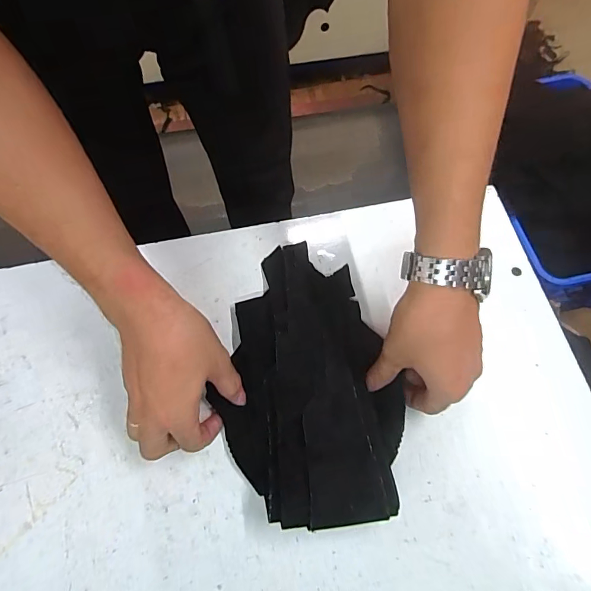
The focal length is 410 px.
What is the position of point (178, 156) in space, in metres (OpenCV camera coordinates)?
(-0.207, -0.246, 0.724)

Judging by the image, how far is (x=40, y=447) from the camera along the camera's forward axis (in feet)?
1.263

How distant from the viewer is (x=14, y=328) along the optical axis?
433 mm

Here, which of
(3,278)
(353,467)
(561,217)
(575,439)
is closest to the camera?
(353,467)

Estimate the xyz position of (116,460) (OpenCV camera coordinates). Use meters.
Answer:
(-0.166, 0.153, 0.379)

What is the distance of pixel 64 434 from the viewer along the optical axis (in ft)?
1.277

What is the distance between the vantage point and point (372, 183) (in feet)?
4.097

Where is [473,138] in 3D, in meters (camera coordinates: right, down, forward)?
(0.121, -0.107, 0.279)

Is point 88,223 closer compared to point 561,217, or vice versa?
point 88,223

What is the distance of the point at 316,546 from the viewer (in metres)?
0.347

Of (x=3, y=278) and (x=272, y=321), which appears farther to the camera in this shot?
(x=3, y=278)

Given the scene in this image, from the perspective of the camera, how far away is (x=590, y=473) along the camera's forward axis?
0.355 m

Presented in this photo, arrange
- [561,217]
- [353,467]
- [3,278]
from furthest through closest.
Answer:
[561,217] > [3,278] > [353,467]

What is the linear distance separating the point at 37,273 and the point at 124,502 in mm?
258

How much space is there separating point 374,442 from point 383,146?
45.07 inches

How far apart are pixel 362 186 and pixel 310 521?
108.0 cm

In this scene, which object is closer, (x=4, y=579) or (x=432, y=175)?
(x=432, y=175)

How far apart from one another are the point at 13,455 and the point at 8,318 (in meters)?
0.142

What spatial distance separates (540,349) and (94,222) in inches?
16.48

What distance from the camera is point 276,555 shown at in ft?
1.136

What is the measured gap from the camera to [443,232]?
0.291 m

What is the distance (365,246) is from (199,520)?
0.319 meters

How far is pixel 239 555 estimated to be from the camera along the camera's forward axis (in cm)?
34.7
